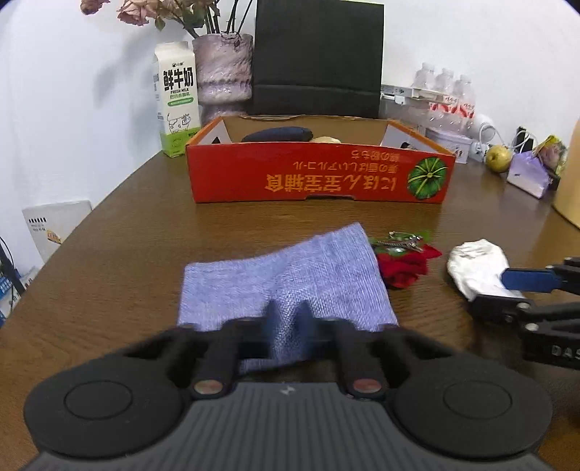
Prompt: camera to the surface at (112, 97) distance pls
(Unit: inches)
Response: roughly 21.0 in

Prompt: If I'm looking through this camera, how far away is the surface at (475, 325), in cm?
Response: roughly 15.9 cm

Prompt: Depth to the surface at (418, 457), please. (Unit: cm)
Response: roughly 3.4 cm

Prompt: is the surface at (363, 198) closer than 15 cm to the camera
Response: no

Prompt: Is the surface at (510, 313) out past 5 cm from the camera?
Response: yes

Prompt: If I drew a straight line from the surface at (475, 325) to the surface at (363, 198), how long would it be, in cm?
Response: roughly 20.0 cm

